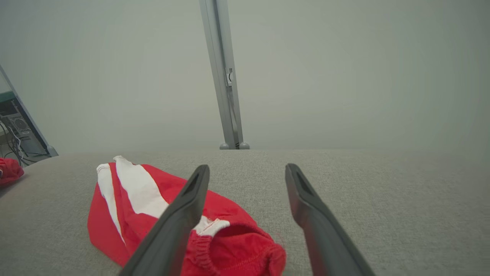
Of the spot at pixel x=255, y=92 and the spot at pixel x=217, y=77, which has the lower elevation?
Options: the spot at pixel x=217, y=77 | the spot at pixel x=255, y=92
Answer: the spot at pixel x=255, y=92
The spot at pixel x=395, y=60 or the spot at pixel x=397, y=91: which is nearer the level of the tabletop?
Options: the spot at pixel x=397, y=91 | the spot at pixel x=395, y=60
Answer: the spot at pixel x=397, y=91
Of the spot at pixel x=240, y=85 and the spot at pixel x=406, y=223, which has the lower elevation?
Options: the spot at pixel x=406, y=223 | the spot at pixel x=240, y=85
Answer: the spot at pixel x=406, y=223
